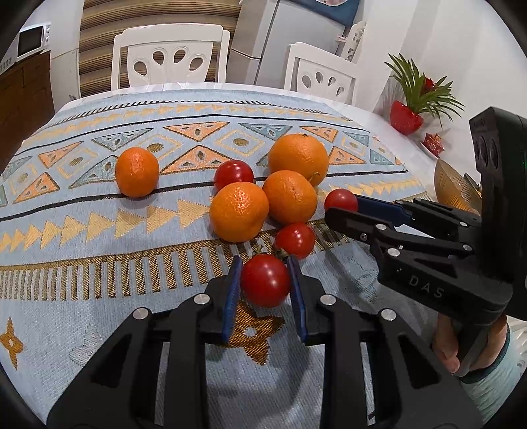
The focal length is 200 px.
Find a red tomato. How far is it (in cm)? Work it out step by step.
Position in the image: (266, 285)
Edge pixels: (265, 253), (265, 307)
Size in the image = 307 - 253 = 54 px
Physical size ≈ 3.0 cm
Distance from the camera = focal length * physical size / size in the image = 200 * 3.0 / 54 = 11.1 cm
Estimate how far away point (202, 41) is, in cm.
43.8
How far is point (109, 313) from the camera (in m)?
0.085
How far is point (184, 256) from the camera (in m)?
0.127
